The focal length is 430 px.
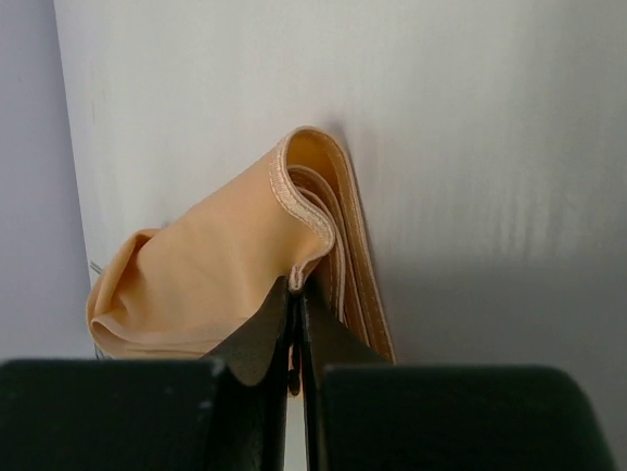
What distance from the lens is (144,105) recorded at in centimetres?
28.8

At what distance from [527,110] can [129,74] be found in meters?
0.304

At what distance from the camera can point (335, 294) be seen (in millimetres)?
130

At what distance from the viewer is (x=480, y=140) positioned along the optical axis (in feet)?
0.304

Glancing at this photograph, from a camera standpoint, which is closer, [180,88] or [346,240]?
[346,240]

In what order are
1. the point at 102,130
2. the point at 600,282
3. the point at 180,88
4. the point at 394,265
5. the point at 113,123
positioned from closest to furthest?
the point at 600,282, the point at 394,265, the point at 180,88, the point at 113,123, the point at 102,130

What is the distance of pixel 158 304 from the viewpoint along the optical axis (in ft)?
0.793

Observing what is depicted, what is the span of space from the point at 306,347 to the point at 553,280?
0.166 ft

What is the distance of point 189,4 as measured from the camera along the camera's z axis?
208 millimetres

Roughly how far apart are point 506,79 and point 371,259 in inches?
2.32

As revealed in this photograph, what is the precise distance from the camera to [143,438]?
0.030 m

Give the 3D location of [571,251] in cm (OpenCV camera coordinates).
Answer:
(4.9, 0.3, 8.1)

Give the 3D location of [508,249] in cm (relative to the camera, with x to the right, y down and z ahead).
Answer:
(4.1, 0.3, 9.1)

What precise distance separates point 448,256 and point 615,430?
1.80 inches

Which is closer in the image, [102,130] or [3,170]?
[102,130]

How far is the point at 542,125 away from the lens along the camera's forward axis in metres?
0.082

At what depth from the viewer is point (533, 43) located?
3.20 inches

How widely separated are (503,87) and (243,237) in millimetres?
101

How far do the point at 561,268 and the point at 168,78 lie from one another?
23.0cm

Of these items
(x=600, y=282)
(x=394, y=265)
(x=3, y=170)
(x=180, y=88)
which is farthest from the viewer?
(x=3, y=170)

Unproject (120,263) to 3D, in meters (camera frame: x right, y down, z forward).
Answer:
(-0.121, 0.017, 0.263)

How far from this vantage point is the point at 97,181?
1.555 ft

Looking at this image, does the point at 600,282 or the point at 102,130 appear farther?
the point at 102,130
